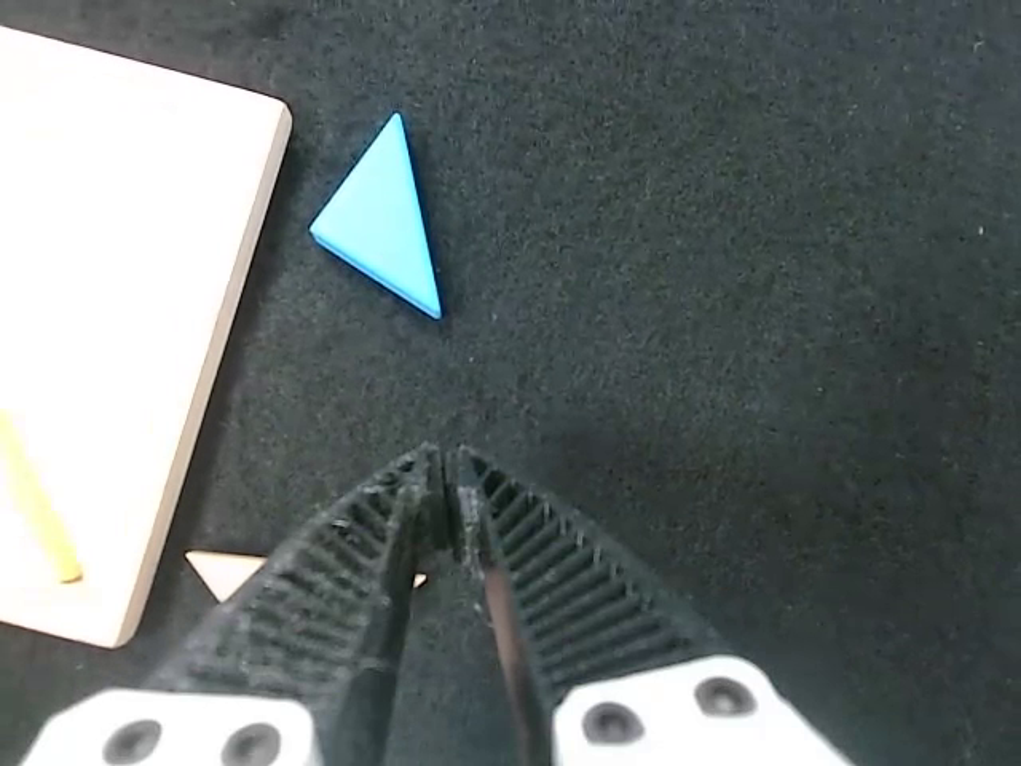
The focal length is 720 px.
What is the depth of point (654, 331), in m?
0.168
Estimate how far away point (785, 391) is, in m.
0.167
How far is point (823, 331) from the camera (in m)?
0.170
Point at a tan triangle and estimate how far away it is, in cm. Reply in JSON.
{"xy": [225, 573], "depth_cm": 14.8}
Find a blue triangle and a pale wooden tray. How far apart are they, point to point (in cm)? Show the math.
Blue triangle: pixel (370, 227), depth ≈ 15.9 cm
Pale wooden tray: pixel (139, 168), depth ≈ 16.0 cm
Offset in the image plane ≈ 5.2 cm
Depth offset = 16.0 − 15.9 = 0.1 cm
Distance = √(offset in the image plane² + depth offset²) = √(5.2² + 0.1²) = 5.2 cm
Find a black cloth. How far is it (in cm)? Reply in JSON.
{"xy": [725, 224], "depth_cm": 17.3}
